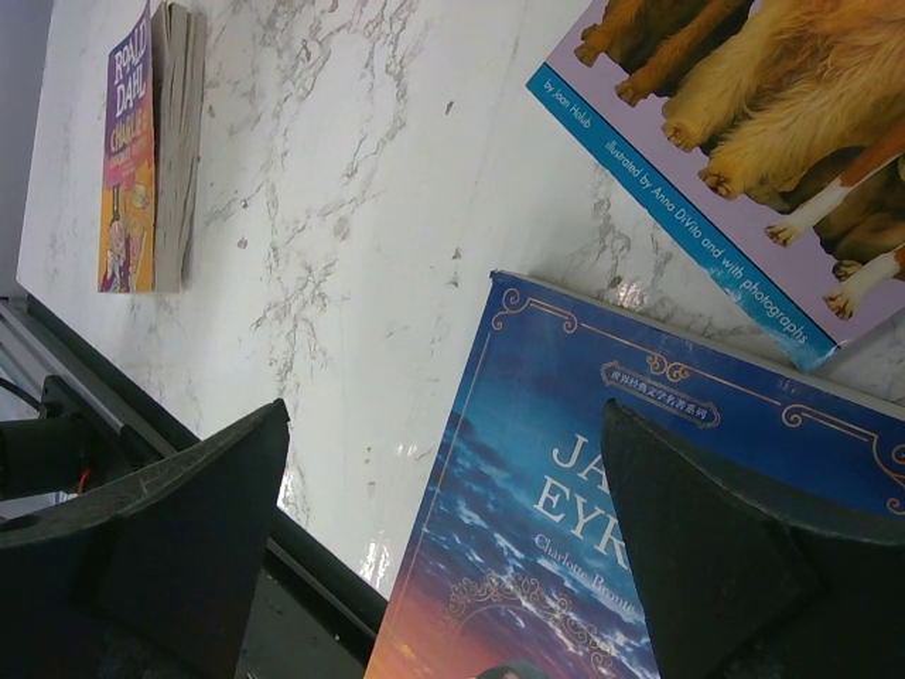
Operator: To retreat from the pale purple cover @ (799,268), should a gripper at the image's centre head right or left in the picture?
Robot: left
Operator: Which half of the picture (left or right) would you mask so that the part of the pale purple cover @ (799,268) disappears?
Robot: right
